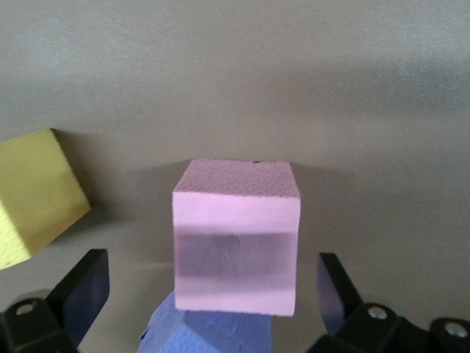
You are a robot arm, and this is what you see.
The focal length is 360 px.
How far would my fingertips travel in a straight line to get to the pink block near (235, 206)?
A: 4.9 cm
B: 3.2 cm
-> B
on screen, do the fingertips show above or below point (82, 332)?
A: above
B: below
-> A
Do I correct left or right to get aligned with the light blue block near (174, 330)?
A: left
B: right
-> A
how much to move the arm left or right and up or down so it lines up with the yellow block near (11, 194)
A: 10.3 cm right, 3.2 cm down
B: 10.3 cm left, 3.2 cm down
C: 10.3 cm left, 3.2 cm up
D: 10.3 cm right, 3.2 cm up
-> C
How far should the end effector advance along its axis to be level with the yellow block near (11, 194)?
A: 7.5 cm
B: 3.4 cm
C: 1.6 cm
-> C
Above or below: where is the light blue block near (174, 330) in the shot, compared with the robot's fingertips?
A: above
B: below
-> B
